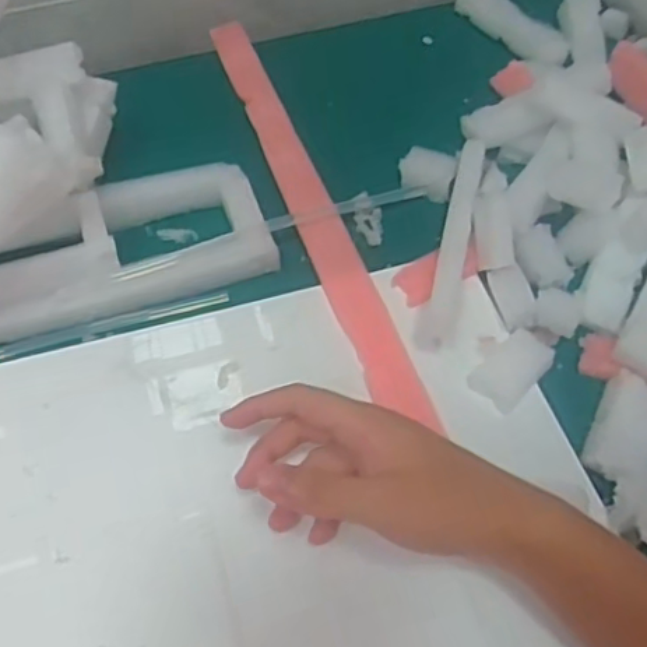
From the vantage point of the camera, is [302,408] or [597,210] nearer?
[302,408]

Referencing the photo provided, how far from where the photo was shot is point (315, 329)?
0.507 meters

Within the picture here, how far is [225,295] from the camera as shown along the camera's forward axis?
1.723ft

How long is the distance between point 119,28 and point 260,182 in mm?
251

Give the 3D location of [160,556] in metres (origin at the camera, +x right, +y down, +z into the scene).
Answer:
(-0.088, 0.125, 0.421)

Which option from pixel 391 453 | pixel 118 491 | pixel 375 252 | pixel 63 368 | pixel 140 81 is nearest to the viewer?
pixel 391 453

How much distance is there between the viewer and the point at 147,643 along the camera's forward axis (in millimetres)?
400

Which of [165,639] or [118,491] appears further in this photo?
[118,491]

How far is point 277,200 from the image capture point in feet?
1.855

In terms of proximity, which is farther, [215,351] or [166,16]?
[166,16]

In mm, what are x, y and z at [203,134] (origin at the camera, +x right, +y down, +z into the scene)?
(-96, -150, 611)

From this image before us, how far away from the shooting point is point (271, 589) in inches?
16.15

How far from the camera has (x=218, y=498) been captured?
1.424 feet

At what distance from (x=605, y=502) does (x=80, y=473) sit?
0.967 ft

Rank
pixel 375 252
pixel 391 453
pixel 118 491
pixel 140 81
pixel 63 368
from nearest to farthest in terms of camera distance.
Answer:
pixel 391 453 < pixel 118 491 < pixel 63 368 < pixel 375 252 < pixel 140 81

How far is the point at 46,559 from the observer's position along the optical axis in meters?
0.420

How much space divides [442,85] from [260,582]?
0.430 metres

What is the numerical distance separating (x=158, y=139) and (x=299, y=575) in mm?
358

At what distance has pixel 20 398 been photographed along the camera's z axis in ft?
1.553

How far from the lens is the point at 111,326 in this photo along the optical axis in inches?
20.40

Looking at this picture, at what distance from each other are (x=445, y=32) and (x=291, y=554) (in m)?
0.477

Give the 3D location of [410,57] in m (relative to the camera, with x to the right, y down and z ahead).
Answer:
(0.075, -0.229, 0.668)

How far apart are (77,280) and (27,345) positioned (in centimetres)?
5.6
